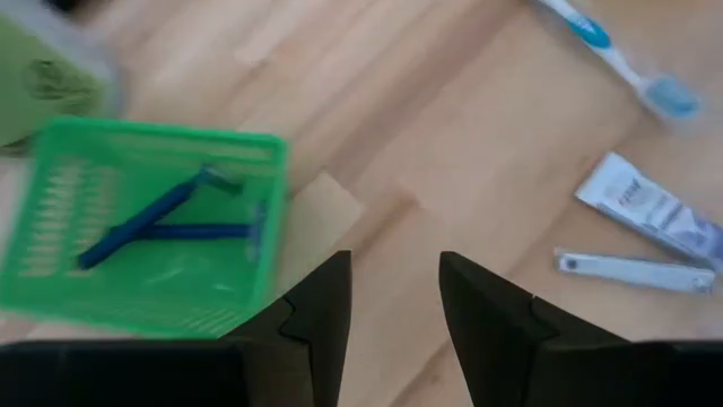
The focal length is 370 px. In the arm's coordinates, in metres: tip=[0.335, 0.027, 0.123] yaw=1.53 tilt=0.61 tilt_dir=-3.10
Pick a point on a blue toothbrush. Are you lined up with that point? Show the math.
Blue toothbrush: pixel (671, 101)
Where the gripper would land if lowered straight down: (392, 288)
Gap right in the image ~ 0.180 m
Gap up in the image ~ 0.116 m
Image right, in the arm's axes = (cos(yaw), sin(yaw)) = (cos(1.53), sin(1.53)) = (0.041, 0.999)
Image up, in the arm's axes = (-sin(yaw), cos(yaw)) = (-0.999, 0.041)
Move = gap right * image right + gap up * image up = 0.180 * (0.041, 0.999) + 0.116 * (-0.999, 0.041) = (-0.109, 0.185) m
New position = tip + move = (0.335, 0.027) + (-0.109, 0.185) = (0.226, 0.212) m
Length of the move = sqrt((-0.109)**2 + 0.185**2) = 0.215 m
Lined up (within 0.02 m)? 0.215 >= 0.02, so no
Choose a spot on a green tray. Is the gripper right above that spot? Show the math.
Green tray: pixel (172, 288)
Where the gripper would land if lowered straight down: (392, 288)
Gap right in the image ~ -0.144 m
Gap up in the image ~ 0.000 m
Image right, in the arm's axes = (cos(yaw), sin(yaw)) = (cos(1.53), sin(1.53)) = (0.041, 0.999)
Image up, in the arm's axes = (-sin(yaw), cos(yaw)) = (-0.999, 0.041)
Move = gap right * image right + gap up * image up = -0.144 * (0.041, 0.999) + 0.000 * (-0.999, 0.041) = (-0.006, -0.144) m
New position = tip + move = (0.335, 0.027) + (-0.006, -0.144) = (0.329, -0.117) m
Length of the move = sqrt((-0.006)**2 + (-0.144)**2) = 0.144 m
Lined up (within 0.02 m)? 0.144 >= 0.02, so no
